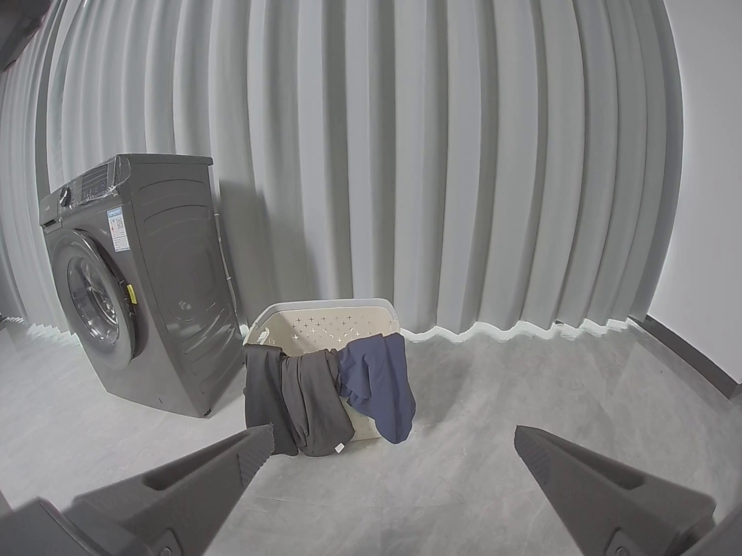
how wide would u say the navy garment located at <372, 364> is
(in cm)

roughly 15.0 centimetres

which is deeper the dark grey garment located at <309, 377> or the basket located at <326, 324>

The basket lies farther out.

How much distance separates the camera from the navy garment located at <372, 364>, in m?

It's about 0.533 metres away.

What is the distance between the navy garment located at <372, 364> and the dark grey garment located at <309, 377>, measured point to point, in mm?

~140 millimetres

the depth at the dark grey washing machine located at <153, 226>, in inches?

I'd estimate 20.9 inches.

